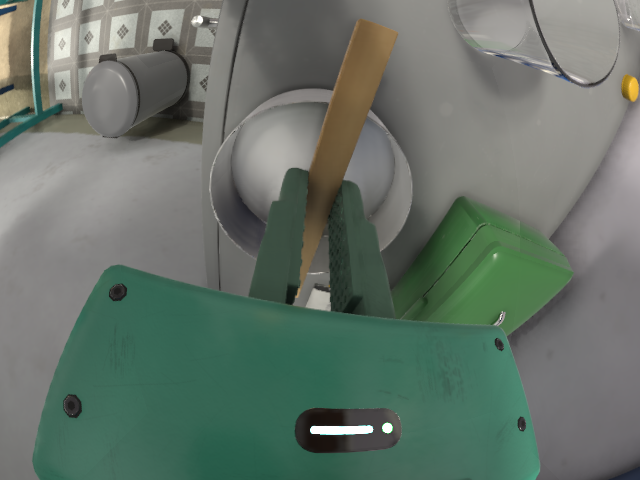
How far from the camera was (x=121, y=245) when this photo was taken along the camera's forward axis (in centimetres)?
38.7

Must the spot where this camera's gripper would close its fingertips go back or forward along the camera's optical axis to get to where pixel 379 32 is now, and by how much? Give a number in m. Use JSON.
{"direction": "back", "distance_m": 0.071}

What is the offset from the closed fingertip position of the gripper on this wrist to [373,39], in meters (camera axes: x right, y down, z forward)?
(0.021, -0.040, -0.069)

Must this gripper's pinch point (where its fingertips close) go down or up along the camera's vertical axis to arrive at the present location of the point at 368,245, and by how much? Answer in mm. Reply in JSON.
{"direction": "down", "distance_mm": 37}

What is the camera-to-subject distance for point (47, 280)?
268mm

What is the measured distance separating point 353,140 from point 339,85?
0.025 meters

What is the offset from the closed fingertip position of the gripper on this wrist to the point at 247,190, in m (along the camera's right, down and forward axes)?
(-0.061, -0.007, 0.067)

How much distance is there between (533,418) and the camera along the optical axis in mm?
184

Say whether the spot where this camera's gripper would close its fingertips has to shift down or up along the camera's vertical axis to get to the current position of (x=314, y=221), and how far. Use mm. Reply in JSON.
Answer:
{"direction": "down", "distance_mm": 26}

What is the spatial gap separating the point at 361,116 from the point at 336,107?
0.011m

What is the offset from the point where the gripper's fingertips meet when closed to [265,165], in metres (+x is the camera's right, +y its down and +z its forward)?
(-0.043, -0.024, 0.051)

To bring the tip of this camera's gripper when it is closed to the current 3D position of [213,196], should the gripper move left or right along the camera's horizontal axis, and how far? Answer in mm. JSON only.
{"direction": "left", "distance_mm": 73}

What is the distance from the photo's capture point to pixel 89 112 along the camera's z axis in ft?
1.553

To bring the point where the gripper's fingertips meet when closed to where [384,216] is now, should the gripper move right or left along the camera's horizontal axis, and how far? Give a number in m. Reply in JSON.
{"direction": "right", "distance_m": 0.054}

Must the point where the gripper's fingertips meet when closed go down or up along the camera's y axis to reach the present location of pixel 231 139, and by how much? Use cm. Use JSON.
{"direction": "up", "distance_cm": 3.3}

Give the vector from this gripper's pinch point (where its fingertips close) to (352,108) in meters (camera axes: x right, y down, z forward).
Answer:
(0.014, -0.018, -0.049)

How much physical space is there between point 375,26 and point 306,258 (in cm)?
12.6

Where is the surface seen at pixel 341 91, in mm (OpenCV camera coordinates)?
(8, -59, 89)

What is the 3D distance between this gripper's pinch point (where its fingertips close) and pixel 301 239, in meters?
0.068

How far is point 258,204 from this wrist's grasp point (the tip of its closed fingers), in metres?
0.094
